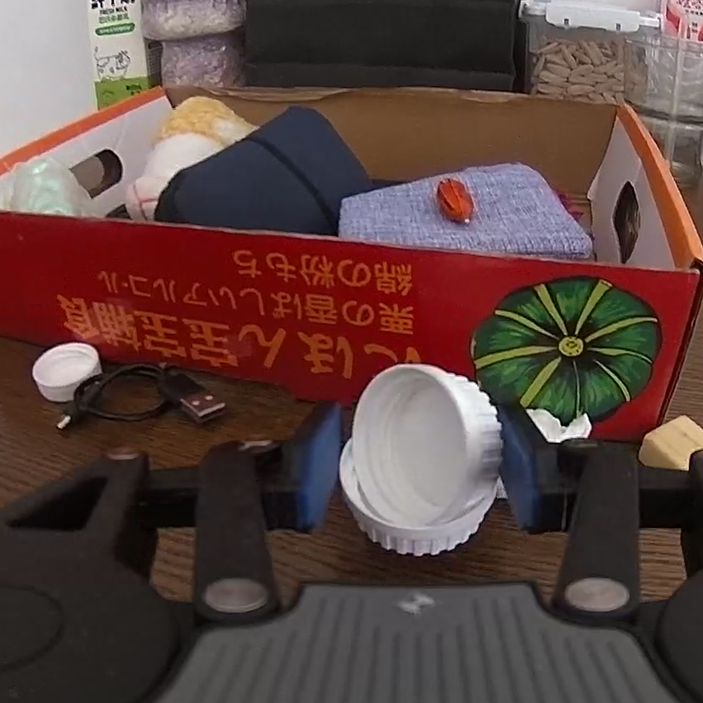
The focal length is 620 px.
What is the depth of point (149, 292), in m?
0.209
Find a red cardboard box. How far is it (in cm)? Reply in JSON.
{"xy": [310, 315], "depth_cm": 19.9}
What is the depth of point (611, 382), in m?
0.190
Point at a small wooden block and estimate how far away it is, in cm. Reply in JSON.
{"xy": [676, 439], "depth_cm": 18.8}
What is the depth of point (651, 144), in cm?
28.3
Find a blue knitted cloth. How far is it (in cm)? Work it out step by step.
Position in the image: (521, 215)
Endpoints: (352, 196), (569, 213)
Span in pixels = √((569 - 352)² + (213 - 196)²) = 218 px
Real span ≈ 9.4 cm
Distance = focal length × real span / span in pixels = 620 × 9.4 / 218 = 26.7 cm
